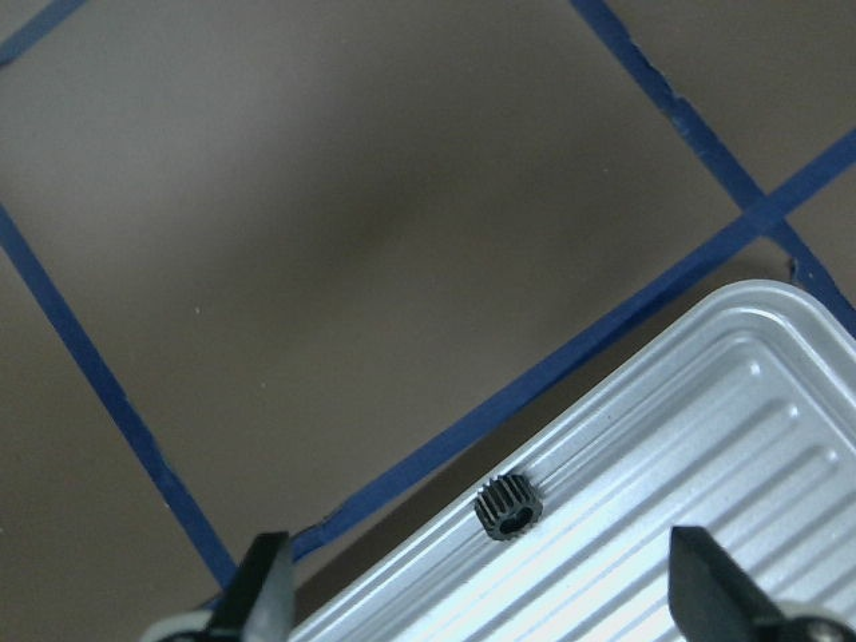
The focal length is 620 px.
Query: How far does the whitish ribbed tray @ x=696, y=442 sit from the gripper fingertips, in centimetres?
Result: about 10.3 centimetres
